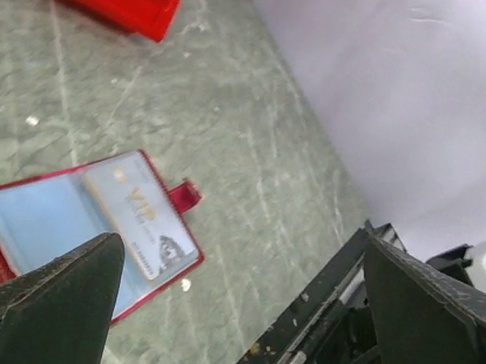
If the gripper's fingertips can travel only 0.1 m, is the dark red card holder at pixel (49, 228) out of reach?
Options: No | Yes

Yes

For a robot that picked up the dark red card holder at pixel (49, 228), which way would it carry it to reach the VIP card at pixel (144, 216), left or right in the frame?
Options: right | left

right

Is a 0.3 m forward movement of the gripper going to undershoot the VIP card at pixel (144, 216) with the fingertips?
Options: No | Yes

No

